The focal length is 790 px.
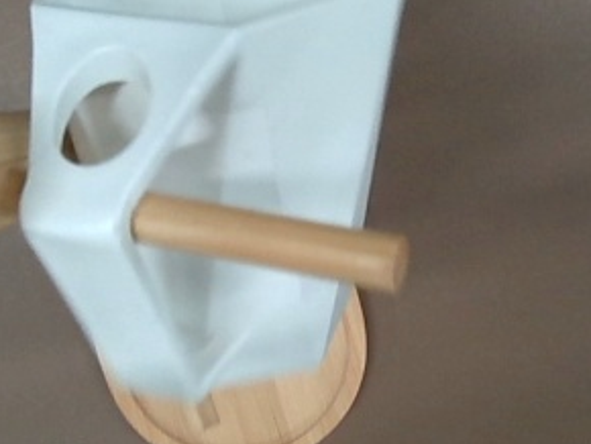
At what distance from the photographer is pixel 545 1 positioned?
15.42 inches

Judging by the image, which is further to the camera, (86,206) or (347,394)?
(347,394)

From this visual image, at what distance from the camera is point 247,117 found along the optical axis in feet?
0.479

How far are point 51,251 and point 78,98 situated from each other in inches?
1.10

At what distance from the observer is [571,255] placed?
41.3 centimetres

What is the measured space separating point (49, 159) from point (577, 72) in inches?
12.72

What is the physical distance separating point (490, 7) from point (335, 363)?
0.658 feet

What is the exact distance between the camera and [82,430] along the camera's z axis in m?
0.434

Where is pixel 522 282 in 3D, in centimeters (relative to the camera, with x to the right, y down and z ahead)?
(12.2, 3.2, 41.6)

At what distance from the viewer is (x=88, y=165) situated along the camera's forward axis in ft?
0.476

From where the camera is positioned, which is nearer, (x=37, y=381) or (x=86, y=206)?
(x=86, y=206)

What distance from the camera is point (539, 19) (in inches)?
15.48

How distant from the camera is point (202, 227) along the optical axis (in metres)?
0.135

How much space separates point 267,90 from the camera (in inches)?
5.75

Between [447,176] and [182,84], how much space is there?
28.5cm

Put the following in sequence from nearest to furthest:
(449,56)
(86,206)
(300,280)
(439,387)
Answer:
(86,206) → (300,280) → (449,56) → (439,387)

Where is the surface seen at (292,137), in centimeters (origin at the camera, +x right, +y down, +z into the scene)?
(0.0, -1.6, 15.1)

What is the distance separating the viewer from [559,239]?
0.411 metres

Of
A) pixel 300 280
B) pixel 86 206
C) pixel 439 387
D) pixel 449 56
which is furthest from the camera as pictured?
pixel 439 387

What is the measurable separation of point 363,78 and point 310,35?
0.014m

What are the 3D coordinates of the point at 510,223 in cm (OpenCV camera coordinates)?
(11.4, 0.0, 41.1)

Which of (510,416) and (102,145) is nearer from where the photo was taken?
(102,145)

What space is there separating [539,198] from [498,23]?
94mm
